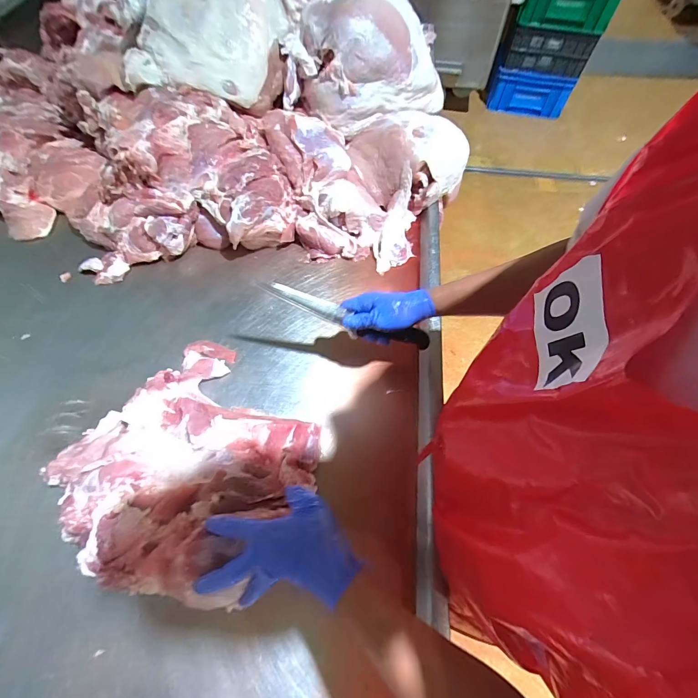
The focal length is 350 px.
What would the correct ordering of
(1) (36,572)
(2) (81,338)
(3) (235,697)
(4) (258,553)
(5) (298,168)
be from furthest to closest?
(5) (298,168), (2) (81,338), (1) (36,572), (3) (235,697), (4) (258,553)

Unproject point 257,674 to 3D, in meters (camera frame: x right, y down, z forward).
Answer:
(-0.116, 0.410, 0.443)

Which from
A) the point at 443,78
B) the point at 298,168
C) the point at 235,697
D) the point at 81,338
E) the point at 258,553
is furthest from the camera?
the point at 443,78

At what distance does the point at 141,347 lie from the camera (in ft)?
2.114

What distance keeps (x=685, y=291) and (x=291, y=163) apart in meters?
0.740

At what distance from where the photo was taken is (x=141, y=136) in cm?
66.3

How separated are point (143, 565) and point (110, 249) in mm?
613

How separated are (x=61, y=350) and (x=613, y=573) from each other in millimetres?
813

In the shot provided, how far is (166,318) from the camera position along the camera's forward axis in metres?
0.679

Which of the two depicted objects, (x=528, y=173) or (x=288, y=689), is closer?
(x=288, y=689)

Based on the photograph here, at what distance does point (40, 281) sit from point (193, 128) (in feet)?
1.427

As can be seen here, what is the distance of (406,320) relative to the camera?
1.710 feet

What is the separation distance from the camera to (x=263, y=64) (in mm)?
751

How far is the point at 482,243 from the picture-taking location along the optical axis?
2.007 m

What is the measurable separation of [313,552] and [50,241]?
2.811ft

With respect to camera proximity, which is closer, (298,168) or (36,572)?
(36,572)

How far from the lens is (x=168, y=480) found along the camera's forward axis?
466mm

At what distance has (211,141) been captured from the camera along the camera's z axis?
0.712 m

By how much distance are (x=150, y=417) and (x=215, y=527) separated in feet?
0.664

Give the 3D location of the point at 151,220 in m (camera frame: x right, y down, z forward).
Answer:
(-0.394, -0.257, 0.702)

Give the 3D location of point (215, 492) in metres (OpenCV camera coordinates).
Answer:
(-0.172, 0.186, 0.455)

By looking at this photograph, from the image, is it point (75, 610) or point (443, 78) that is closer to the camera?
point (75, 610)

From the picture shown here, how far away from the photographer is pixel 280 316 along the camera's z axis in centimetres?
69.1
